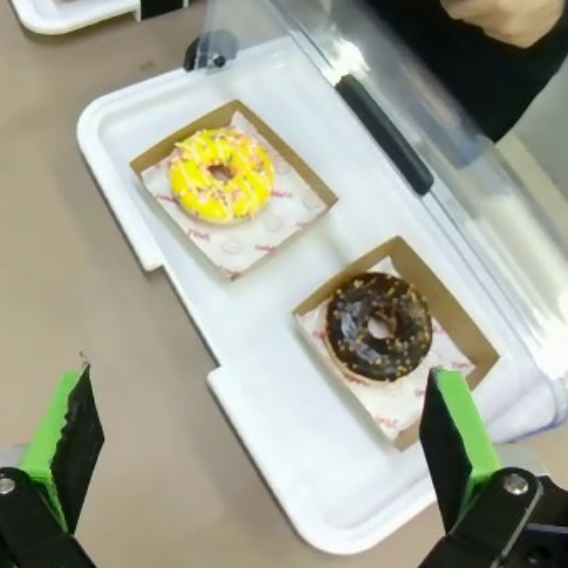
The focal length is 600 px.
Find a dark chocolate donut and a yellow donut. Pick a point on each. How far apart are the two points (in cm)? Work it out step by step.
Dark chocolate donut: pixel (373, 297), depth ~ 48.3 cm
Yellow donut: pixel (222, 176), depth ~ 54.3 cm
Offset across the image ~ 16.2 cm
Depth offset = 54.3 - 48.3 = 6.0 cm
Distance = sqrt(offset across the image**2 + depth offset**2) = sqrt(16.2**2 + 6.0**2) = 17.3 cm
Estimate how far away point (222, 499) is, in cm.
42.9
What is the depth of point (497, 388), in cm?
49.1
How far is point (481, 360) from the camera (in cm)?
49.0
